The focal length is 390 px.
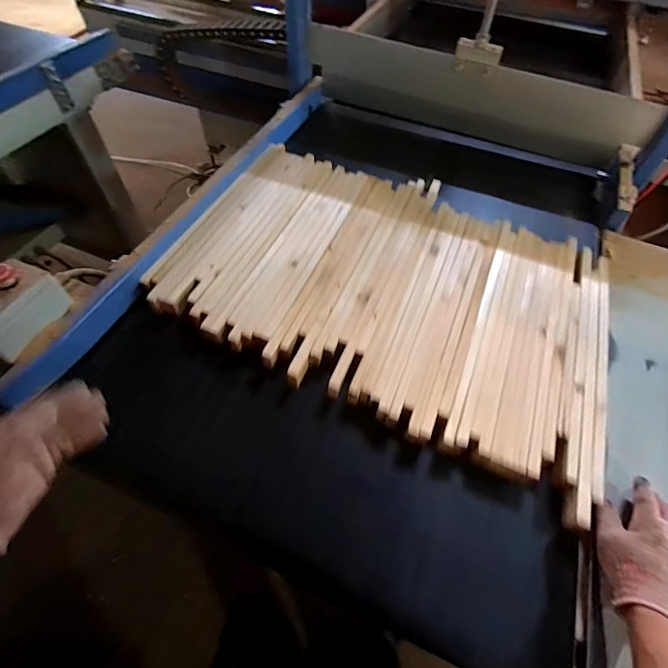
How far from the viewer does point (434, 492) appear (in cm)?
56.5

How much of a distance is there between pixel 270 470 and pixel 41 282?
1.400 feet

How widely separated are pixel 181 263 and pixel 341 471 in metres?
0.466

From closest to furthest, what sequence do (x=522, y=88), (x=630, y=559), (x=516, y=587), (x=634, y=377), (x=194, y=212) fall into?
(x=630, y=559)
(x=516, y=587)
(x=634, y=377)
(x=194, y=212)
(x=522, y=88)

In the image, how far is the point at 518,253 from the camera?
0.759m

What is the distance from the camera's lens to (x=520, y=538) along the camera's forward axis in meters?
0.528

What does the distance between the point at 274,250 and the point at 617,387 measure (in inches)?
25.53

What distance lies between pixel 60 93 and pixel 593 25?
196.7cm

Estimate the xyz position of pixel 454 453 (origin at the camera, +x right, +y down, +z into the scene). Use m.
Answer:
(0.179, 0.175, 0.569)

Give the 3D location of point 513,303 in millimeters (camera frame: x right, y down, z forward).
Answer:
(327, -56, 693)

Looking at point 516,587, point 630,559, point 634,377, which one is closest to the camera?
point 630,559

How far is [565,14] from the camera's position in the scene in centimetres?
147.2

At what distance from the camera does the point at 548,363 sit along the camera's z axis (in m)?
0.624

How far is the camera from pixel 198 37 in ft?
5.469

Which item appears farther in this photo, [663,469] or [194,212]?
[194,212]

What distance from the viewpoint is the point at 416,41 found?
1.612m

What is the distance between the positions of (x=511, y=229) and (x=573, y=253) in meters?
0.128

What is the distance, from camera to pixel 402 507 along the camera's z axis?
1.854 ft

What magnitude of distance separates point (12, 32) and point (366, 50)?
5.434 feet

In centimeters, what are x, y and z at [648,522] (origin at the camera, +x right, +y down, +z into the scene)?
(38.8, 23.2, 47.2)

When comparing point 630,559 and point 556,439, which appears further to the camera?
point 556,439

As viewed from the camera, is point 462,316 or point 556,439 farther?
point 462,316

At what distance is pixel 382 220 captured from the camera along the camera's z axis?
0.805m
